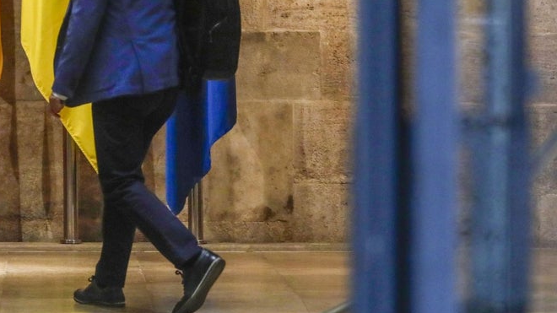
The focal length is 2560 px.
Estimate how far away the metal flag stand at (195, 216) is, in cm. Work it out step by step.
Endpoints: (199, 182), (200, 243)
Real size ≈ 28.8 cm
Apparent size = √((200 − 199)² + (243 − 182)²) = 61 px
Depth = focal length × real size ÷ apparent size = 2560 × 28.8 ÷ 61 = 1208.7 cm
